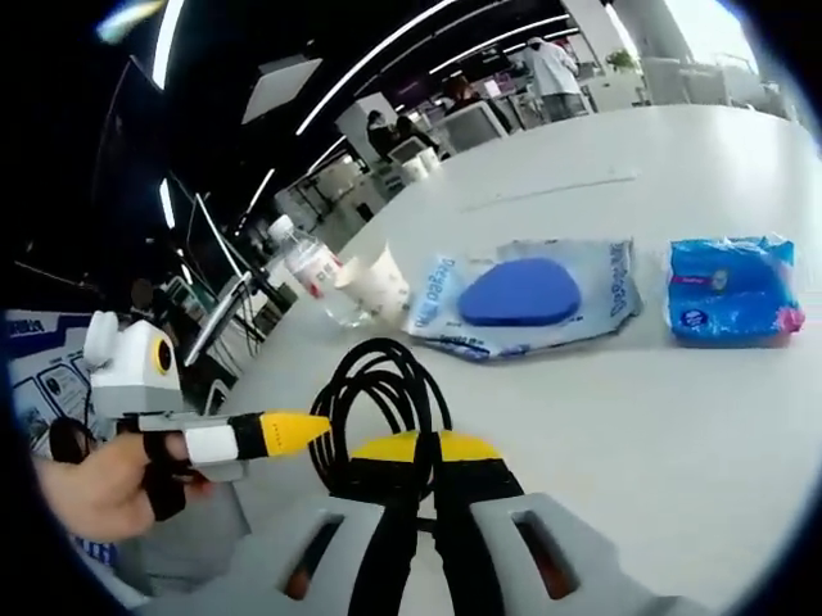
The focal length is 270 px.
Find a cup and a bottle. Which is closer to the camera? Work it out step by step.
Cup: at (378, 288), depth: about 26.5 cm
Bottle: at (312, 263), depth: about 30.6 cm
Depths: 26.5 < 30.6
Closer: cup
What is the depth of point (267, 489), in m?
0.223
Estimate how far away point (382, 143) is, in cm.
265.6
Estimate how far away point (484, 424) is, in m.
0.168
